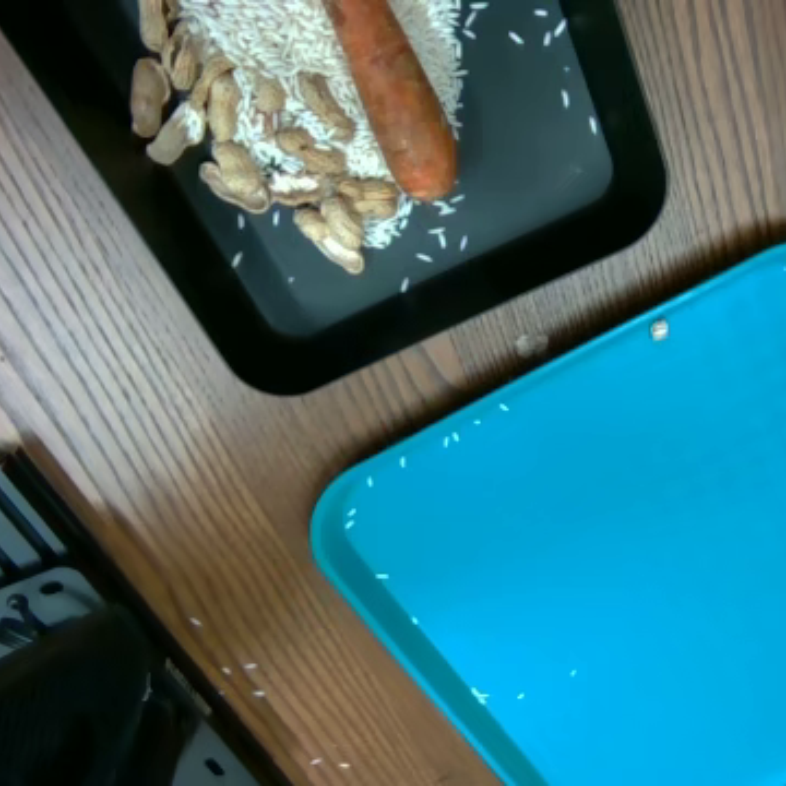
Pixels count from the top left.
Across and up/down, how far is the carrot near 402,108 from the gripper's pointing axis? Left 2.9 centimeters, then up 5.3 centimeters.
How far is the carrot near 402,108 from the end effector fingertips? 20.8 centimeters.
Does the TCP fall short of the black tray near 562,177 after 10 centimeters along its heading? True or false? True.
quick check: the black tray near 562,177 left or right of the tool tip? Right.
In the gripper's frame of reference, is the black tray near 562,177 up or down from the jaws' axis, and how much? Up 2.3 centimeters.
